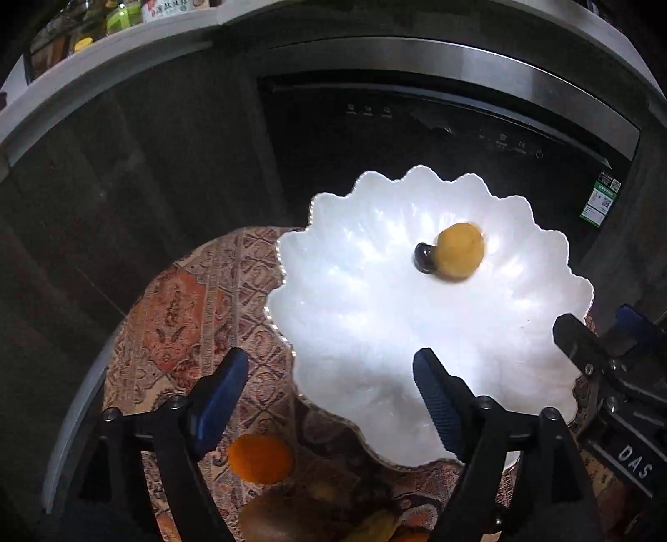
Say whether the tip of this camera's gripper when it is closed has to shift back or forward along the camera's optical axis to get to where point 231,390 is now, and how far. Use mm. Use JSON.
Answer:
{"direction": "back", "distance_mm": 39}

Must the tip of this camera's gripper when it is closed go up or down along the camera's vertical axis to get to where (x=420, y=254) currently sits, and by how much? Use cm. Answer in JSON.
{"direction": "up", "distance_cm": 6.2}

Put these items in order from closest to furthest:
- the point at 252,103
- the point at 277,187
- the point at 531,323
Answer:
the point at 531,323, the point at 252,103, the point at 277,187

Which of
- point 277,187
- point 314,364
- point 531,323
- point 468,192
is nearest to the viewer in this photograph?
point 314,364

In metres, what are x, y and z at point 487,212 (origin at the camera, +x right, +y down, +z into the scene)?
(0.173, -0.079, 0.238)

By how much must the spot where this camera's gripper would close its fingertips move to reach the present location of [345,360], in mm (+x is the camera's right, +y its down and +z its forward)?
(12, 25, 63)

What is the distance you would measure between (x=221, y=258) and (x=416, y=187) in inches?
9.71

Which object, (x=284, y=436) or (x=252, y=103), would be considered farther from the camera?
(x=252, y=103)

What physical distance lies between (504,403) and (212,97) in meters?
0.556

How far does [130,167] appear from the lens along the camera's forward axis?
0.829 feet

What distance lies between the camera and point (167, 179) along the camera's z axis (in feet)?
1.048

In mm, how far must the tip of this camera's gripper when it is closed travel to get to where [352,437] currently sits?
96

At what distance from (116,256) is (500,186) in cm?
56.8

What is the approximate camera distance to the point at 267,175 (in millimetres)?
502

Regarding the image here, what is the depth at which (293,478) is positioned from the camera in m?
0.155

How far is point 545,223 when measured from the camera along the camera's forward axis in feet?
0.910

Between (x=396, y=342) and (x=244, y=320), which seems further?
(x=244, y=320)

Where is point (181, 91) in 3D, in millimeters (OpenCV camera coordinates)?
(-229, -296, 263)

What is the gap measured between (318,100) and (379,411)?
0.405 metres

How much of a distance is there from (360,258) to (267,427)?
6.95 inches

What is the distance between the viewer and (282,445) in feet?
0.489

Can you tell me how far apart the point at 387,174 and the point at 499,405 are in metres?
0.380

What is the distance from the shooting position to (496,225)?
0.234 meters

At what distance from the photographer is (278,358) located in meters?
0.219

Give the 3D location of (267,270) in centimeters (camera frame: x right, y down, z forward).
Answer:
(-7.0, -1.5, 28.1)

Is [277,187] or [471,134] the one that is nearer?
[471,134]

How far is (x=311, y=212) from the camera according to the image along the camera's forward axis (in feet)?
0.764
